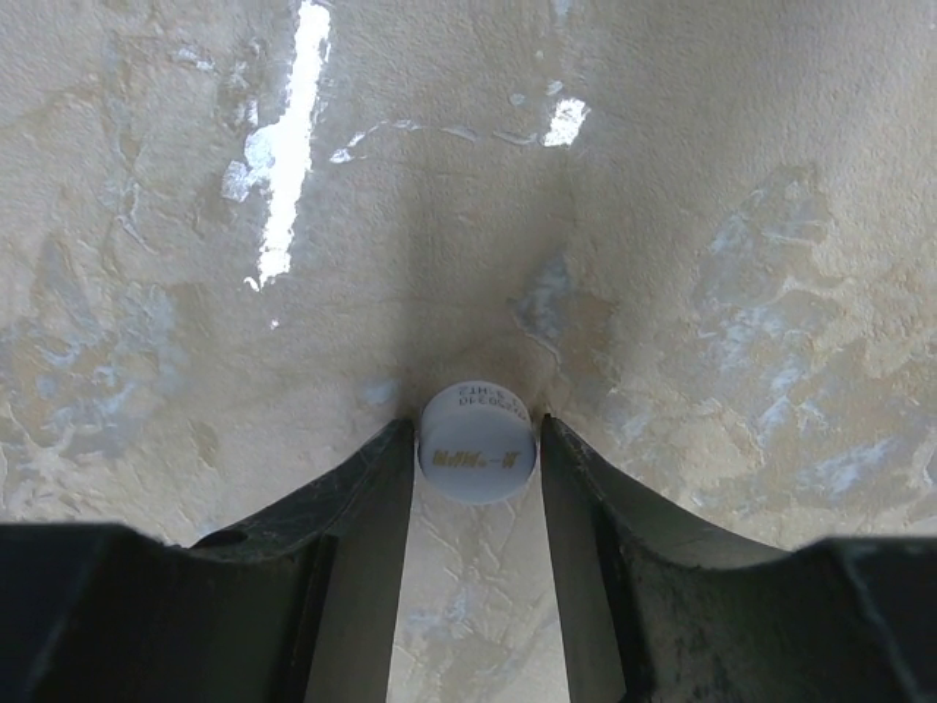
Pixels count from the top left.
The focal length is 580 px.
Query: What's the actual width across the white cap? Tell me briefly.
Result: Somewhere near 28 millimetres.
Query: distance camera the white cap
Tell me briefly.
Result: Close to 142 millimetres.
